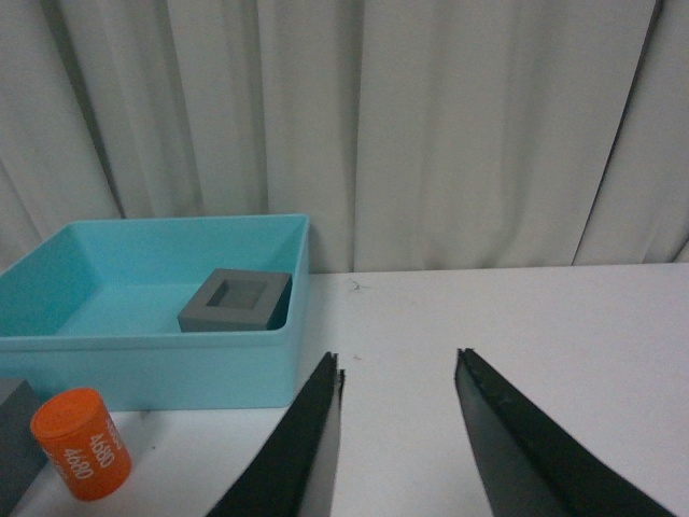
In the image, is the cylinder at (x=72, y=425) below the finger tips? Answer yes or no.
yes
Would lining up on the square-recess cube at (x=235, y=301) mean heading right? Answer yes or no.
no
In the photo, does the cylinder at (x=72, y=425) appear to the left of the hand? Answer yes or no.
yes
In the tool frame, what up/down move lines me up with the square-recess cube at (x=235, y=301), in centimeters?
down by 19.1 cm
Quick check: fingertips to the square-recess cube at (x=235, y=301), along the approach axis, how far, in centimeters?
29.6 cm
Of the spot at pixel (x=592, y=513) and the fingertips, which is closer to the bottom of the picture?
the spot at pixel (x=592, y=513)
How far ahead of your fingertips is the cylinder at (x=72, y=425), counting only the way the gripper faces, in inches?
5.2 in
